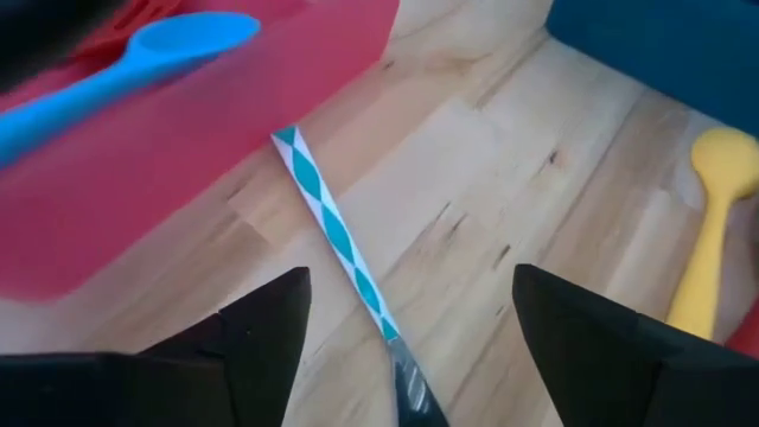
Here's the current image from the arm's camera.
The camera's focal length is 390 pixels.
What is the depth gap between the gripper fingertips and the teal-and-white patterned utensil @ (336, 231), along the approach direction only in mm? No need to be exact.
=> Approx. 64 mm
left or right of the gripper, the teal-and-white patterned utensil @ (336, 231)?
=> Left
